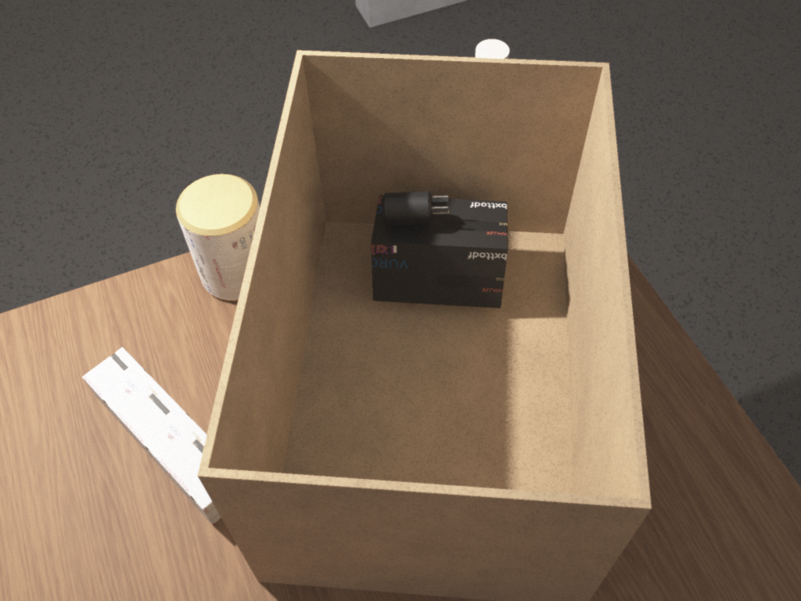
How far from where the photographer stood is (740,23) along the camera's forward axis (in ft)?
6.985

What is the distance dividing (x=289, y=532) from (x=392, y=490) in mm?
114

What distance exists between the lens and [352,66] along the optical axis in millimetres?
688

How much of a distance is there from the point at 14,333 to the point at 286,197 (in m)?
0.337

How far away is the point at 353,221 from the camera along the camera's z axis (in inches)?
33.77

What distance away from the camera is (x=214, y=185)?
0.748 m

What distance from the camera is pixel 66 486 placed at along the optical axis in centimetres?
70.2

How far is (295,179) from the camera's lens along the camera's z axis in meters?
0.683

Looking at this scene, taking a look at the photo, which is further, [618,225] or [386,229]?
[386,229]

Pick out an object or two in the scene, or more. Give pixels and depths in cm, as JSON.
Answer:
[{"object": "charger", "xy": [411, 208], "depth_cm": 72.4}, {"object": "can", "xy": [219, 230], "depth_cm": 72.0}]

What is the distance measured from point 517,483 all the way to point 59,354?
17.56 inches

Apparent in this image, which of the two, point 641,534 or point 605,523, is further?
point 641,534

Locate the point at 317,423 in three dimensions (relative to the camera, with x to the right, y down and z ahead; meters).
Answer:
(-0.074, 0.110, 0.728)

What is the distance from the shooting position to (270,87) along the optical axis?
2.020 m

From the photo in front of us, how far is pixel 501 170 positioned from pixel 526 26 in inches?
59.28

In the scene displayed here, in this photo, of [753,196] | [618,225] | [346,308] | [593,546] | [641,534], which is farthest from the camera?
[753,196]

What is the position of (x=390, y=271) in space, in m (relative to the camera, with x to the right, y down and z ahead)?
(-0.009, -0.027, 0.756)

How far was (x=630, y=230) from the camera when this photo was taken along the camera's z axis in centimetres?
174.3
